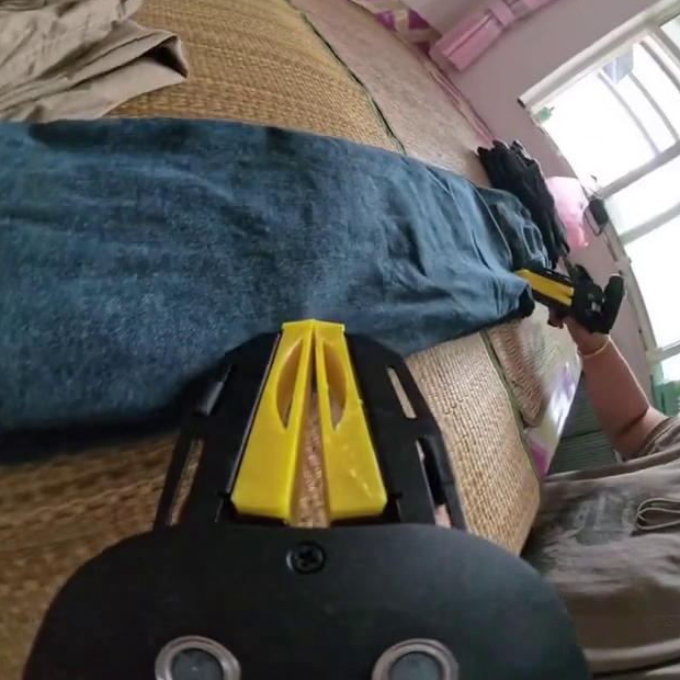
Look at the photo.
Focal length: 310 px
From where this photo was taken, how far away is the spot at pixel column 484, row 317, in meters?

Around 0.446 meters.

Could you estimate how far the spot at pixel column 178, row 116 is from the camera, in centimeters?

23.8 centimeters.

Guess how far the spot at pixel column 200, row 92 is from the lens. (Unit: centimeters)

Looks like 26.4 centimeters.

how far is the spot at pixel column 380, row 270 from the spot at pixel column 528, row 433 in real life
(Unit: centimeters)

They're about 46.4 centimeters apart.

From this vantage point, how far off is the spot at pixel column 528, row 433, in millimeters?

532 millimeters or so.

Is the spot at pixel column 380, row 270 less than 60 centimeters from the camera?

Yes.

